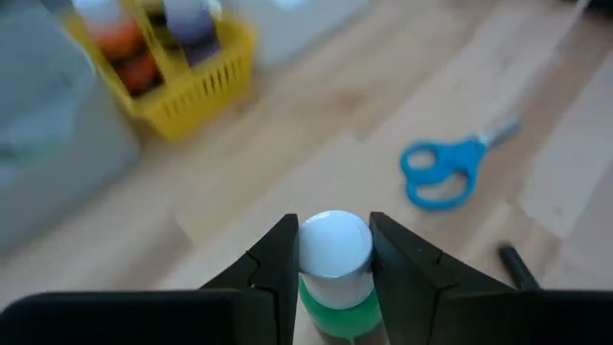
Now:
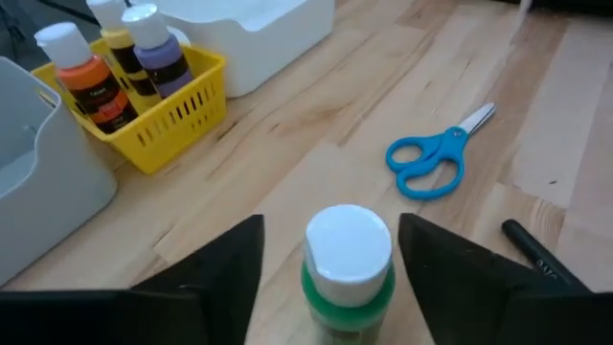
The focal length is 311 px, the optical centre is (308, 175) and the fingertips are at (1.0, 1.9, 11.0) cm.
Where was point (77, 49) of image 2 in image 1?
[110, 13]
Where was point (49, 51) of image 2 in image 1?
[83, 11]
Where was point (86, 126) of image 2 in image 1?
[115, 89]
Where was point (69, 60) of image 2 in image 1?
[102, 22]
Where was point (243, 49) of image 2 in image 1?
[273, 21]
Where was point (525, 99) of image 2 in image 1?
[553, 117]
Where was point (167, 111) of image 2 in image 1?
[193, 84]
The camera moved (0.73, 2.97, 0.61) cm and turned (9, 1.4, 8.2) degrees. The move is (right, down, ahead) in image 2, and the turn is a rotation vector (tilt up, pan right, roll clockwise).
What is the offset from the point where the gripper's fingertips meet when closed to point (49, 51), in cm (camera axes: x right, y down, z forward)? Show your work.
Match in image 1: (83, 11)
Lens distortion: small
With the camera's turn undone = (83, 11) rotated by (-9, -1.4, -8.2) degrees = (68, 99)
Parallax in y = 99 - 51 = 48 px
Pixels from centre = 99 - 175 = -76 px
Depth = (focal length * move down - pixels from centre * move ahead) / parallax = (311 * 2.97 - (-76) * 0.61) / 48 = (923.67 - (-46.36)) / 48 = 970.03 / 48 = 20.2 cm
Right of the camera ≈ -17.1 cm
Down from the camera ≈ -8.2 cm
Offset = (right, down, depth) - fingertips = (-17.1, -8.2, 20.2) - (1.0, 1.9, 11.0) = (-18.1, -10.1, 9.2) cm
If I closed now, would that point be between the fingertips? no
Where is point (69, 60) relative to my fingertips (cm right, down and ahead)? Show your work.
Match in image 1: (102, 22)
Lens distortion: small
With the camera's turn undone = (102, 22) rotated by (-9, -1.4, -8.2) degrees = (87, 106)
Parallax in y = 106 - 60 = 46 px
Pixels from centre = 106 - 175 = -69 px
Depth = (focal length * move down - pixels from centre * move ahead) / parallax = (311 * 2.97 - (-69) * 0.61) / 46 = (923.67 - (-42.09)) / 46 = 965.76 / 46 = 21.0 cm
Right of the camera ≈ -16.4 cm
Down from the camera ≈ -7.8 cm
Offset = (right, down, depth) - fingertips = (-16.4, -7.8, 21.0) - (1.0, 1.9, 11.0) = (-17.4, -9.7, 10.0) cm
If I closed now, would that point be between the fingertips? no
